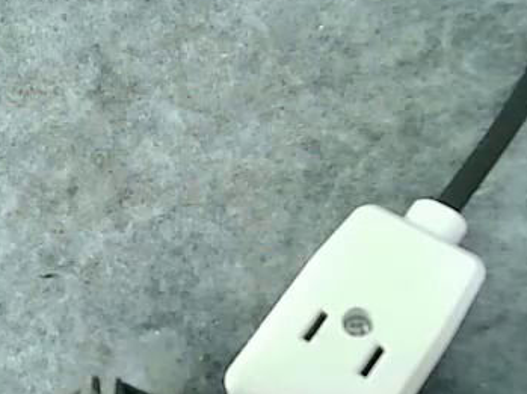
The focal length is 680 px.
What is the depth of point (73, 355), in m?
0.160
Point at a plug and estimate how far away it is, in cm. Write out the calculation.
Location: (337, 361)
Endpoints: (297, 278), (429, 371)
Apparent size = sqrt((429 - 297)**2 + (371 - 278)**2) = 161 px
True size ~ 2.9 cm
Distance = focal length * true size / apparent size = 680 * 2.9 / 161 = 12.2 cm
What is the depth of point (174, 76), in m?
0.172
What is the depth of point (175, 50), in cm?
17.4
